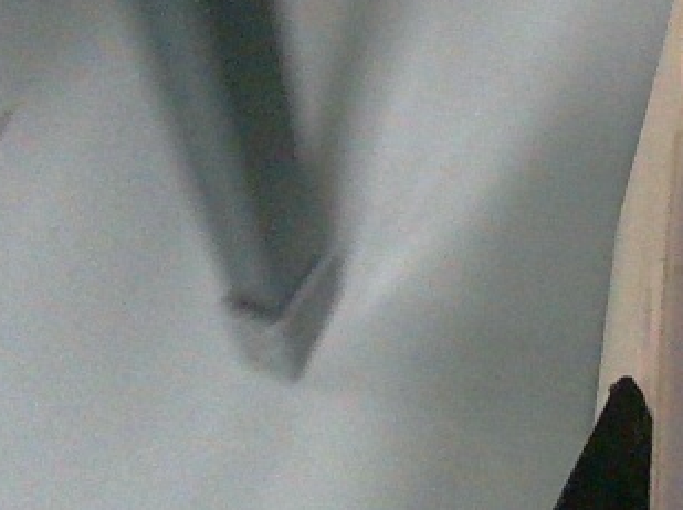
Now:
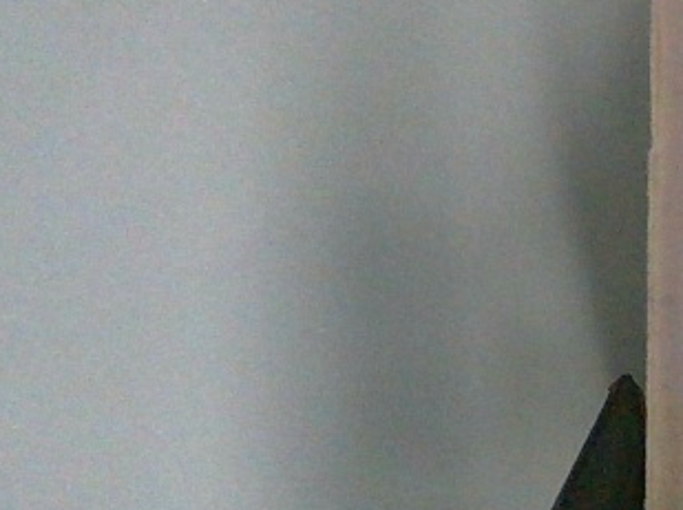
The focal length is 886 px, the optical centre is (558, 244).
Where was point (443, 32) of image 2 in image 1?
[459, 370]
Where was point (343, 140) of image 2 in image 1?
[373, 460]
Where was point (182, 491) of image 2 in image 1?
out of view
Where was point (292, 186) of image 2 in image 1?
[328, 499]
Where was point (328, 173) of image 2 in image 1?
[359, 488]
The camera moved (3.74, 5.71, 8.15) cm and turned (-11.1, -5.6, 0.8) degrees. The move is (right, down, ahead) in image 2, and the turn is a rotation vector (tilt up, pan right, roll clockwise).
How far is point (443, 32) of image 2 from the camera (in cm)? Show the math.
Match in image 1: (459, 370)
Lens distortion: small
Corrected for the turn = (459, 370) rotated by (11.1, 5.6, -0.8) degrees = (547, 198)
Shift in y = 198 - 32 = 166 px
Pixels from centre = 198 - 244 = -46 px
Depth = (focal length × move down - pixels from centre × move ahead) / shift = (886 × 5.71 - (-46) × 8.15) / 166 = (5059.06 - (-374.9)) / 166 = 5433.96 / 166 = 32.7 cm
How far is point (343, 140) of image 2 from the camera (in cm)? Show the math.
Match in image 1: (373, 460)
Lens distortion: small
Corrected for the turn = (373, 460) rotated by (11.1, 5.6, -0.8) degrees = (468, 284)
Shift in y = 284 - 140 = 144 px
Pixels from centre = 284 - 244 = 40 px
Depth = (focal length × move down - pixels from centre × move ahead) / shift = (886 × 5.71 - 40 × 8.15) / 144 = (5059.06 - 326) / 144 = 4733.06 / 144 = 32.9 cm
